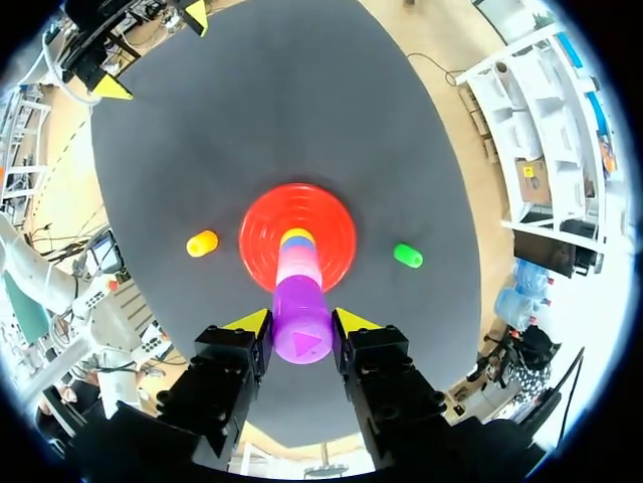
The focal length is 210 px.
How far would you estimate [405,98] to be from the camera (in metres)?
0.285

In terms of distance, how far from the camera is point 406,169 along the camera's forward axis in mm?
308

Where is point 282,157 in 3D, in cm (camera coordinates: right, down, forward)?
(-3.9, -11.5, 29.8)

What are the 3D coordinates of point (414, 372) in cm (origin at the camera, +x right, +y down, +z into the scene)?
(4.3, 5.6, 6.5)

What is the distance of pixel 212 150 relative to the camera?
0.290 m

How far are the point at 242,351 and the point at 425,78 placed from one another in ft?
4.977

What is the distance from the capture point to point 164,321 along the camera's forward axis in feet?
1.100

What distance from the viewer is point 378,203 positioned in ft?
1.039

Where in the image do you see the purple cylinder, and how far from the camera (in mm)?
[299, 324], 102 mm

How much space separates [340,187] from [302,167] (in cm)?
6.3

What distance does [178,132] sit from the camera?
279 millimetres

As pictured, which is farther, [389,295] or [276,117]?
[389,295]

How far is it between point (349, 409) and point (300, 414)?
0.122 metres

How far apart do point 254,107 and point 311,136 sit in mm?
104

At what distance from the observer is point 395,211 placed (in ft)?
1.050

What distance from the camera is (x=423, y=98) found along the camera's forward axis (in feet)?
0.934

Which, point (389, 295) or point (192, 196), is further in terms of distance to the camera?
point (389, 295)

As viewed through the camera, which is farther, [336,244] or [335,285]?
[335,285]
